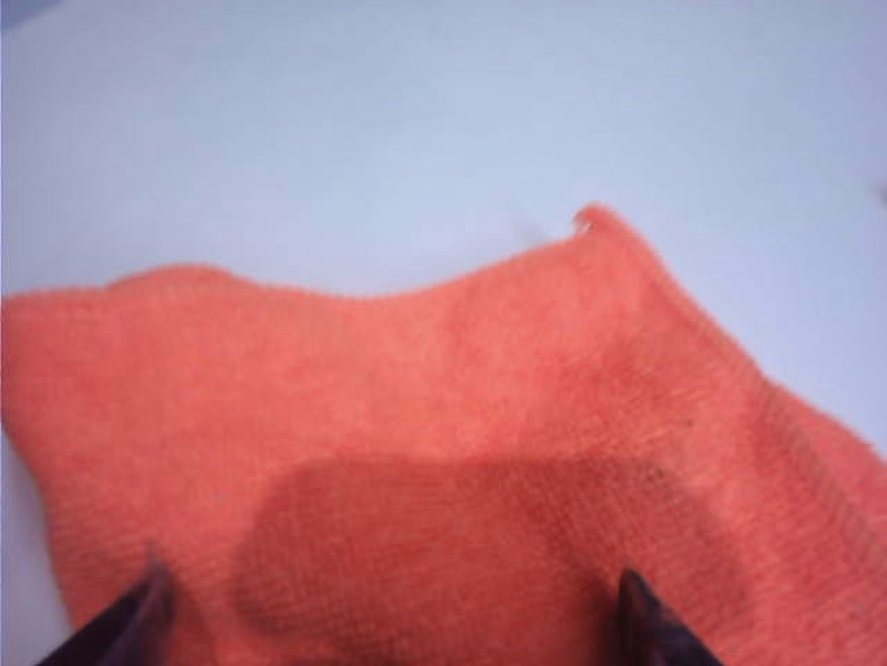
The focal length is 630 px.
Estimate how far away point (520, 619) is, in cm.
10.8
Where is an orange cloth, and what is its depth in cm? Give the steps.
Position in the image: (420, 477)
Opposite edges: (10, 437), (854, 437)
Size in the image = 854 − 10 = 844 px
Actual size ≈ 17.1 cm
Depth = focal length × actual size / size in the image = 630 × 17.1 / 844 = 12.8 cm
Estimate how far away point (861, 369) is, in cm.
15.6
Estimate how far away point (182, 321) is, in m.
0.134
